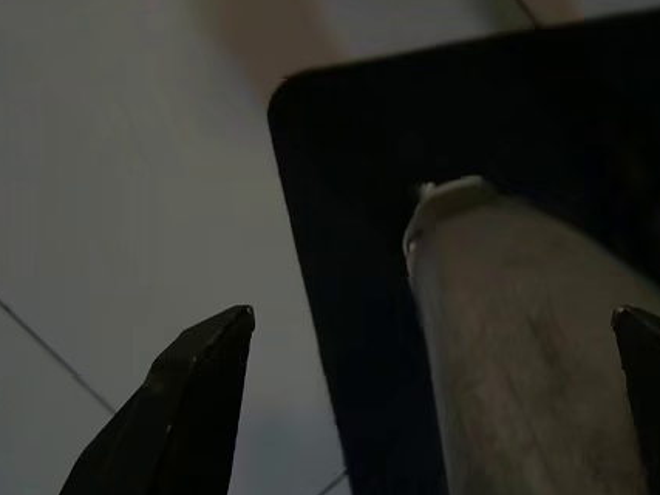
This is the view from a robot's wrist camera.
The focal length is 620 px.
Work out how far point 385,23 is from the camera's viewpoint. Give it in centimeters.
55.9 cm

Work out how far point 180,90 is from the camera's viewpoint. Give it in centimeters.
57.1 cm

Work out how far point 170,95 is from the camera's viewpoint. Give it in centimeters.
57.1 cm

Work out how far point 278,336 is from the camera's viewpoint. Give it in centimeters.
59.5 cm

Work out how far point 27,25 is from the camera's viewpoint. Give it in centimeters.
56.7 cm

